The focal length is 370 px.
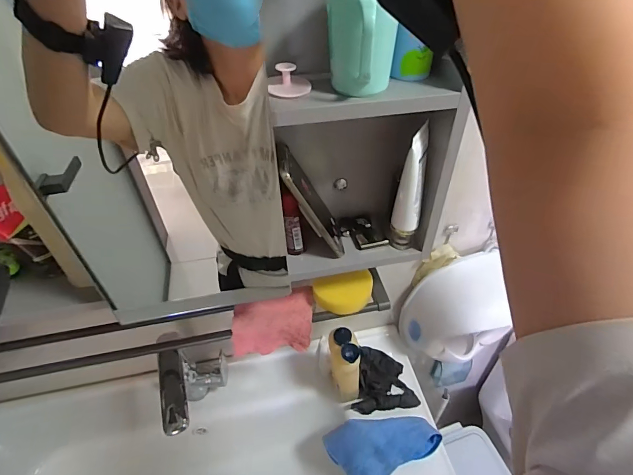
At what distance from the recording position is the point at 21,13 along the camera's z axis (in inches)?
16.01

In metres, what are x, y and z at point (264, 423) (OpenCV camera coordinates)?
(-0.122, 0.440, 0.859)

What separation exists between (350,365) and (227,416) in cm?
40.7

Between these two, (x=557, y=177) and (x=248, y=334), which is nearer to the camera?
(x=557, y=177)

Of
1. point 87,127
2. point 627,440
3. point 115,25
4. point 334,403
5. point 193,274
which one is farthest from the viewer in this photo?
point 193,274

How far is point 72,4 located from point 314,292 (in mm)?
467

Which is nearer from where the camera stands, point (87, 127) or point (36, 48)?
point (36, 48)

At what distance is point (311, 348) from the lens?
849 millimetres

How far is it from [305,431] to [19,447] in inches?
22.66

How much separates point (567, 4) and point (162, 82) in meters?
0.66

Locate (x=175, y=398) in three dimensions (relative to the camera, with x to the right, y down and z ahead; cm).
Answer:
(-22.2, 25.3, 57.8)

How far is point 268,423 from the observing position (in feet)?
2.80

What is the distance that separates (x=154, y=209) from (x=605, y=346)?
250.6 cm

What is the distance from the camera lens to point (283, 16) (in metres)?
0.39

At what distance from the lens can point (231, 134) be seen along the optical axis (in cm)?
69.1

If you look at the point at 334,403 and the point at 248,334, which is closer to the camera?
the point at 248,334

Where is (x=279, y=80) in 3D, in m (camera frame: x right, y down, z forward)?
(-0.037, -0.161, 0.387)

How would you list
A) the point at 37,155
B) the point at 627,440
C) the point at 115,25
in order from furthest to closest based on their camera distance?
the point at 37,155 > the point at 115,25 > the point at 627,440

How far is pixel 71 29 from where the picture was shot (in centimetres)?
41.8

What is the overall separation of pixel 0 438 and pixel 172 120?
713 millimetres

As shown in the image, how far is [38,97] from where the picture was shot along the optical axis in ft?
1.55

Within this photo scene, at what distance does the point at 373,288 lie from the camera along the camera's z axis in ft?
2.04

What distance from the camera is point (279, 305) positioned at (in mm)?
618
